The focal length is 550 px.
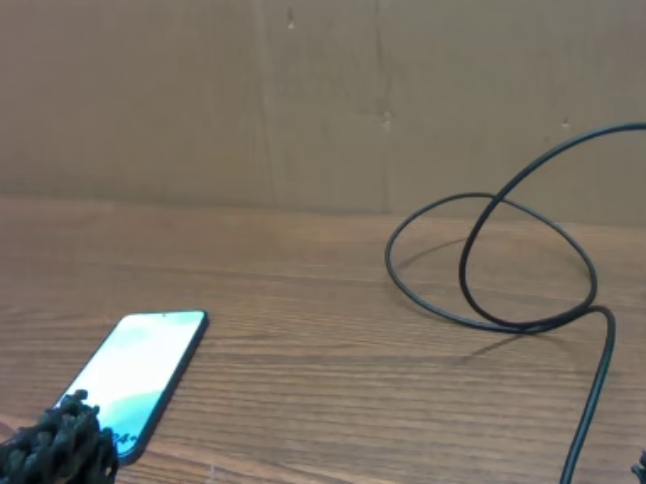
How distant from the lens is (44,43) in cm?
74.2

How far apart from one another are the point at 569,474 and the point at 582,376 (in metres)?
0.10

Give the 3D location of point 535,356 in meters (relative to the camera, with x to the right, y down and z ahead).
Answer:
(0.155, 0.084, 0.384)

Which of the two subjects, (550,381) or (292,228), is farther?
(292,228)

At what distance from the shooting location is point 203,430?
0.36 metres

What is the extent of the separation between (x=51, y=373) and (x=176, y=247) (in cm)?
21.6

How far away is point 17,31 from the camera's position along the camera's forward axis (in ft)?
2.47

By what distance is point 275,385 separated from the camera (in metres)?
0.40

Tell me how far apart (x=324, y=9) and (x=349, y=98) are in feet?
0.32

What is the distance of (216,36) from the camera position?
0.64m

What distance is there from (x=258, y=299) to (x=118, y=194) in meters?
0.40

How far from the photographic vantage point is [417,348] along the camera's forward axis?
41.1 cm

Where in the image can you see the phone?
[132, 376]

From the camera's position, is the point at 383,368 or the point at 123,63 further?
the point at 123,63

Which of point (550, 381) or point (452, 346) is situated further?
point (452, 346)

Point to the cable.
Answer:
(596,390)

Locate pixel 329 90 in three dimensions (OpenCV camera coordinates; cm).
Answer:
(0.9, -16.9, 61.4)

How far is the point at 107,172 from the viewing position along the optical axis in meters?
0.80

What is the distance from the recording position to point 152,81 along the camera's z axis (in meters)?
0.70

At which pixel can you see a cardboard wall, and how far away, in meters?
(395, 51), 0.568 meters
